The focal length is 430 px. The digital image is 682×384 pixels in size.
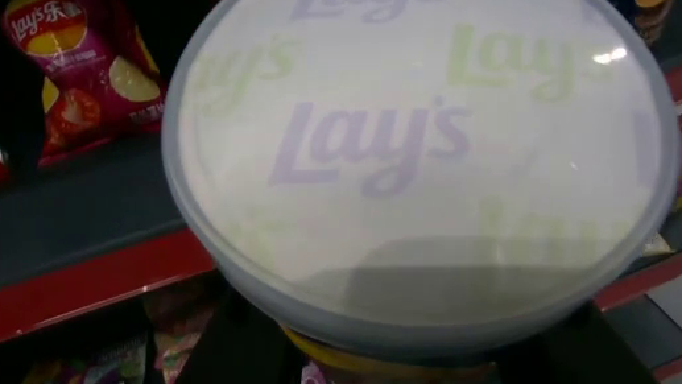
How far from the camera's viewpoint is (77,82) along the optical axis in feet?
1.462

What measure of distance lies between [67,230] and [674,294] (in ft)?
4.968

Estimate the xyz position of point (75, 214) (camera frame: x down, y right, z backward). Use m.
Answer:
(0.020, -0.236, -0.392)

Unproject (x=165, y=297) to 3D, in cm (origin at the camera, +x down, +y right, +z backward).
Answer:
(19.1, -31.5, -78.2)

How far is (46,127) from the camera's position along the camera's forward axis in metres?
0.477

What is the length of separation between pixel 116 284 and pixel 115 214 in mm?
65

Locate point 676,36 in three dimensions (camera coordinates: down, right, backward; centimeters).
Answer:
(-16.7, 35.9, -44.9)

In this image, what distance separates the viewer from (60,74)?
17.40 inches

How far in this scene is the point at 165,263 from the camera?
1.156ft

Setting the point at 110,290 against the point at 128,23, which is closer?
the point at 110,290

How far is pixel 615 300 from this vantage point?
71.3 cm

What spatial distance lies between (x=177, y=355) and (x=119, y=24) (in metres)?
0.484

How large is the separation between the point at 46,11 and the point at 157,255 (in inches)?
10.94

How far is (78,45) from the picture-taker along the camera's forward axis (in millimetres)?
443

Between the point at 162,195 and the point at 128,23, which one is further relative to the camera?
the point at 128,23

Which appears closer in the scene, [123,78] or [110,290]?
[110,290]

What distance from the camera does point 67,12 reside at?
44.0 centimetres

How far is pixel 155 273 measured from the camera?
35.2 centimetres

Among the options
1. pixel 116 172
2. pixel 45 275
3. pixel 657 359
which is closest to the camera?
pixel 45 275

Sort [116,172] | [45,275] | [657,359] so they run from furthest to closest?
1. [657,359]
2. [116,172]
3. [45,275]

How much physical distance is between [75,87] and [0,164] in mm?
126

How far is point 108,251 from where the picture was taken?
346 mm

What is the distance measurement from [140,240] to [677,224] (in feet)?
2.938
